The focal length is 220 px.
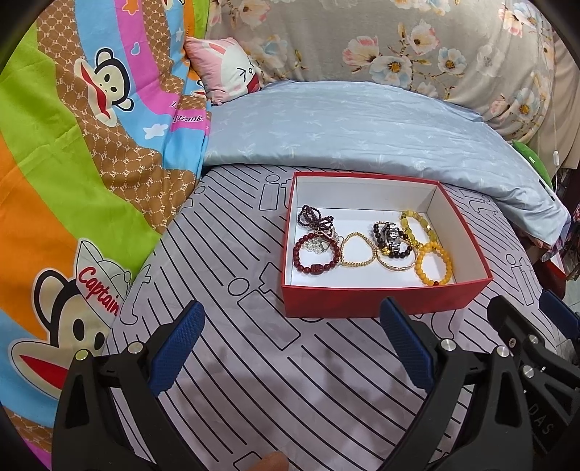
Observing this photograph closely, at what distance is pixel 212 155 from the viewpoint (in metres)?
0.433

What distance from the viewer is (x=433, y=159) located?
39.6 cm

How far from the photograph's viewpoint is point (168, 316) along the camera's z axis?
0.734 ft

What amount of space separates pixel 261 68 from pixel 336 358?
1223mm

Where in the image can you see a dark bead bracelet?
(394, 250)

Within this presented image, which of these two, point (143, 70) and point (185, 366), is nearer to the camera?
point (185, 366)

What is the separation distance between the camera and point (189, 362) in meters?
0.189

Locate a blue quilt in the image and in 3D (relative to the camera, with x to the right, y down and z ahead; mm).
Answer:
[363, 127], at (190, -281, 510)

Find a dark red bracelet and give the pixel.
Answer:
(316, 255)

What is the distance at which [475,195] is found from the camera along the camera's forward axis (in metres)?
0.361

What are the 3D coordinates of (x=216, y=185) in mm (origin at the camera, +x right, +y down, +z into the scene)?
(-142, -96, 406)

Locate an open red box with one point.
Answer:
(350, 301)

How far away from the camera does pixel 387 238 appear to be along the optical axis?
0.925ft

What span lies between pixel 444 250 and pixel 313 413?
0.265m

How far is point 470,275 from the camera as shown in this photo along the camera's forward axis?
20.2 cm

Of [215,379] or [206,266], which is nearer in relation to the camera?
[215,379]

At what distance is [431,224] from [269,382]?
1.061 ft

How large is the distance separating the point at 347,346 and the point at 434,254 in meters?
0.183

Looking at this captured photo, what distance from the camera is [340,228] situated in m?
0.311

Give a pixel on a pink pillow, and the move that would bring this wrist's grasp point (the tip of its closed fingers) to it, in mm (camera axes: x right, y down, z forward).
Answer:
(224, 68), offset (-262, -705, 554)

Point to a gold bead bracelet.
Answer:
(358, 249)

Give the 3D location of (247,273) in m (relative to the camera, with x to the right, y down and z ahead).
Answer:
(-0.053, 0.047, 0.267)

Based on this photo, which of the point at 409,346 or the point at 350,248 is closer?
the point at 409,346
